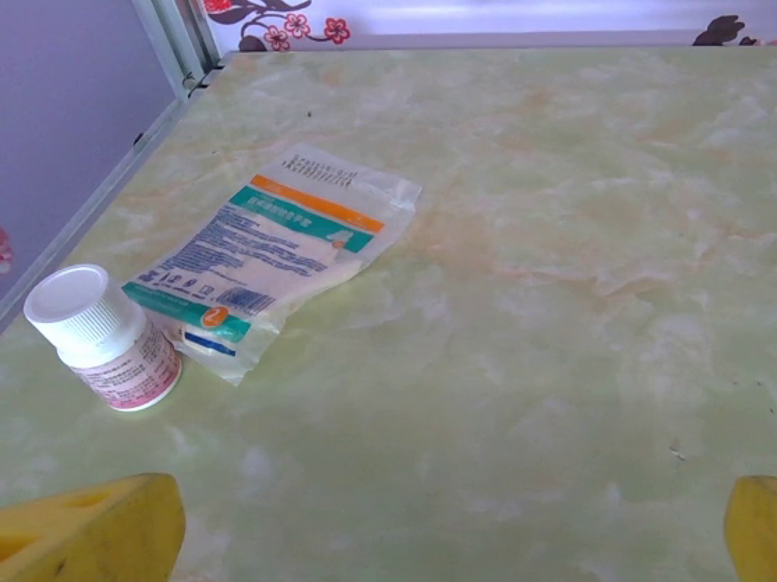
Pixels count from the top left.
Moving leftward in the image from the printed packet @ x=277, y=249, is the gripper heading toward or away from the small white-capped bottle @ x=102, y=337? toward
Which vertical line of a 3x3 composition grid lies closer to the small white-capped bottle @ x=102, y=337: left or right? left
If you scatter-plot the objects' pixel coordinates on matplotlib's default y-up axes without inverting them, which of the small white-capped bottle @ x=102, y=337 or the printed packet @ x=277, y=249 is plotted lower? the printed packet
